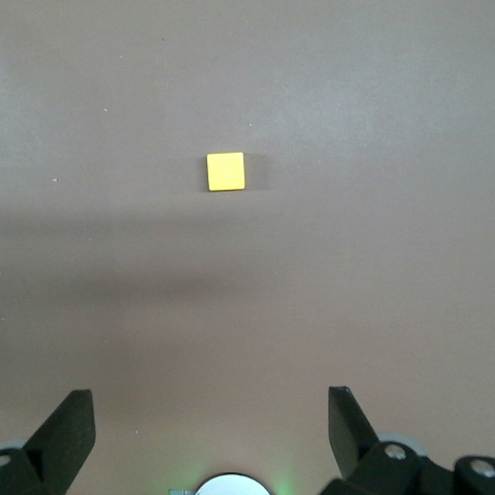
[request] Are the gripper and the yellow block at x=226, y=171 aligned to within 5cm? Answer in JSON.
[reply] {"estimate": false}
